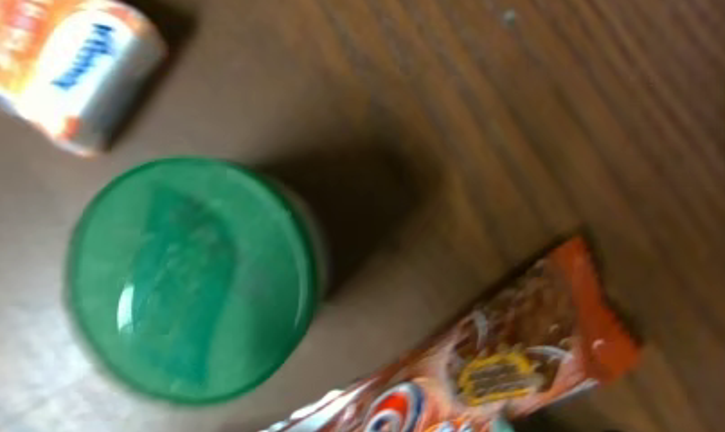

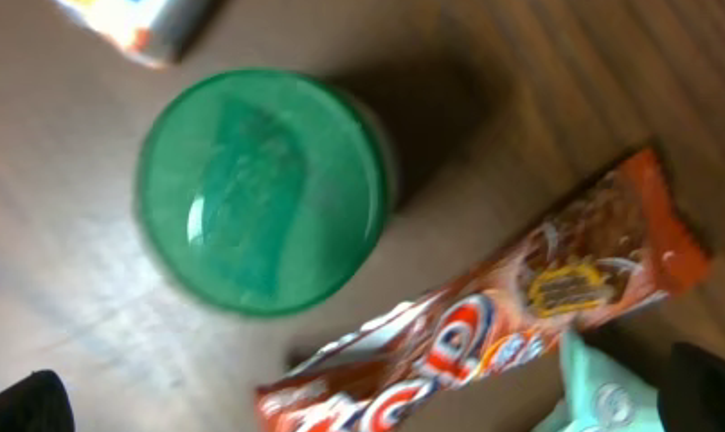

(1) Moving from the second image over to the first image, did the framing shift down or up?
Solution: up
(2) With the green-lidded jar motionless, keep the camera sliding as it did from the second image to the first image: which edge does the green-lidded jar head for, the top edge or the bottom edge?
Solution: the bottom edge
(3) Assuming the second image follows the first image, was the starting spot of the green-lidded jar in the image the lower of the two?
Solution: yes
